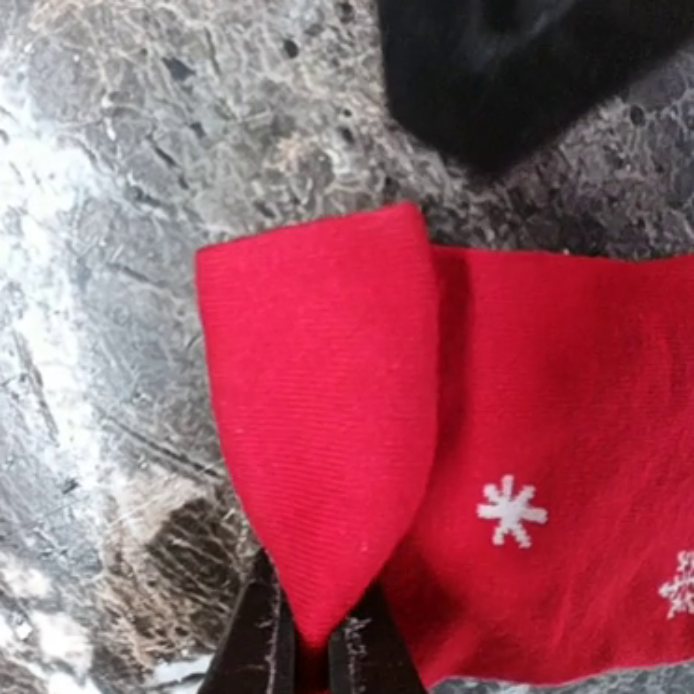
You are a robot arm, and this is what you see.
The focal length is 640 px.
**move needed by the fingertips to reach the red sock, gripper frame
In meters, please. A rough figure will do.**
right by 0.04 m / up by 0.02 m / forward by 0.01 m

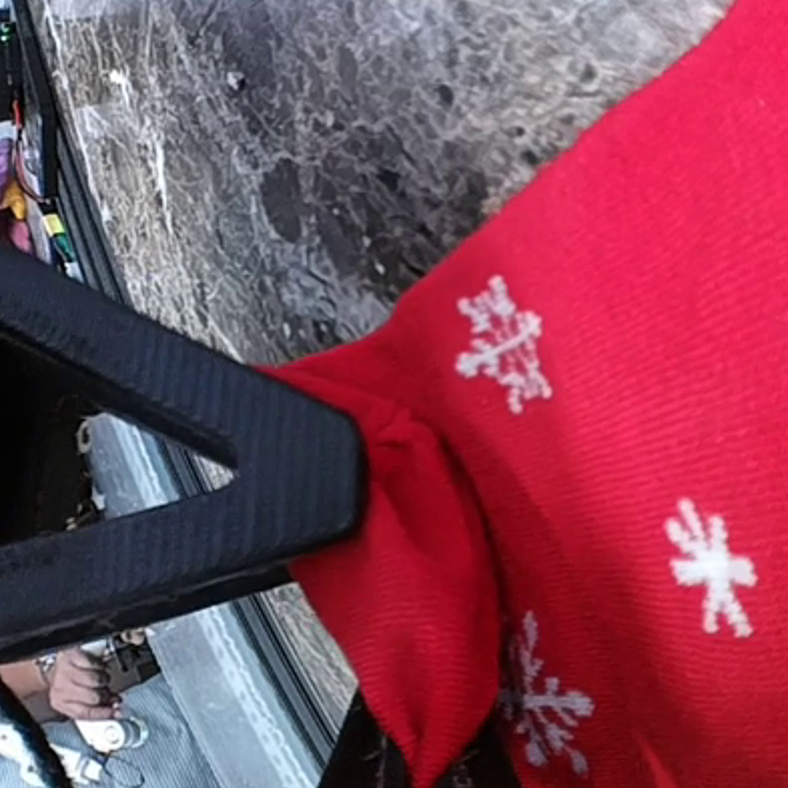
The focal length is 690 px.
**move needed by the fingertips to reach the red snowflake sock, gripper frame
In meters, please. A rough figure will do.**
right by 0.02 m / up by 0.06 m / back by 0.02 m

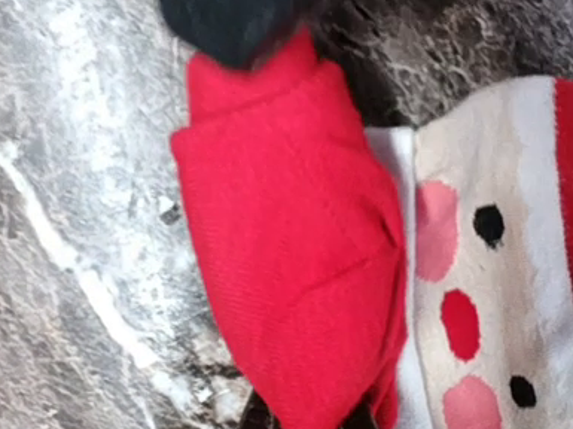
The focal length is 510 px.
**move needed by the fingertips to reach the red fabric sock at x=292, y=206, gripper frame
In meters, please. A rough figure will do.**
left by 0.00 m / up by 0.05 m / back by 0.00 m

